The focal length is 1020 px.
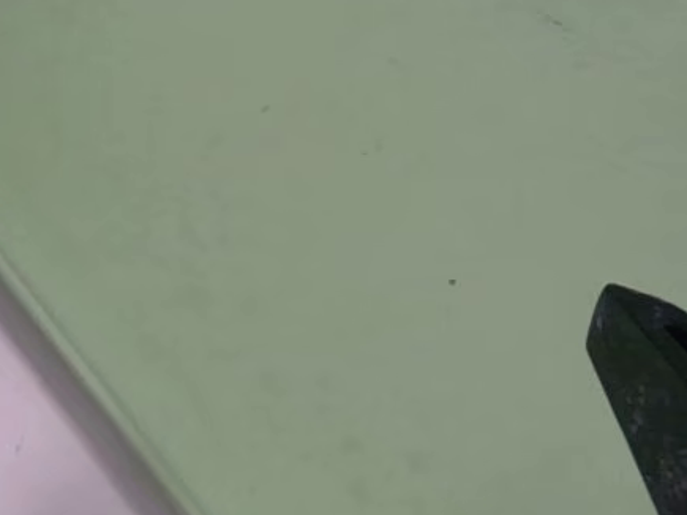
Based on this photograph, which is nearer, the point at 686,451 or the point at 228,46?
the point at 686,451

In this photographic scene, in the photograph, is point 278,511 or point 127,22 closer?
point 278,511

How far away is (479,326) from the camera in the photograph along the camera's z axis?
257 millimetres

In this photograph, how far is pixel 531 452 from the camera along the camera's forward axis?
248mm

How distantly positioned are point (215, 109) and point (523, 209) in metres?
0.081

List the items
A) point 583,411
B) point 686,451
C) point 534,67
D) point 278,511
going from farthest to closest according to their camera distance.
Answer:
point 534,67, point 583,411, point 278,511, point 686,451

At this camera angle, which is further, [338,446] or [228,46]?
[228,46]

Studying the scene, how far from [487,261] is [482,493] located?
0.057 m

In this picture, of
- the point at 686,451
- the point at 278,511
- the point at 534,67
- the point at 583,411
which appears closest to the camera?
the point at 686,451

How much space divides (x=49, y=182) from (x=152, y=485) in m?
0.081

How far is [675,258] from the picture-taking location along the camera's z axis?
27.2cm

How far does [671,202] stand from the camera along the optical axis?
27.7 centimetres

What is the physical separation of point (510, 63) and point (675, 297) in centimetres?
7.2

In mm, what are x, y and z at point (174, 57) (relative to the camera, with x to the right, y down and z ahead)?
(-45, -52, 269)

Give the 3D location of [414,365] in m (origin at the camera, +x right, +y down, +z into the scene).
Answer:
(0.016, 0.026, 0.251)

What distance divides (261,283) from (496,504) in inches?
2.97

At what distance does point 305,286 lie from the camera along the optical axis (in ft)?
0.831

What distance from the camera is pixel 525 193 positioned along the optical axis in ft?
0.891

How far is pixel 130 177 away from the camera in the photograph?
25.5 cm

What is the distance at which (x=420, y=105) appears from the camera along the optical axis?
276 millimetres

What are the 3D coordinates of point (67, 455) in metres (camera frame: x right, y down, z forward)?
(-0.065, 0.046, 0.230)

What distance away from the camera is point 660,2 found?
29.8 centimetres

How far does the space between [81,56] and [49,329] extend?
77 millimetres
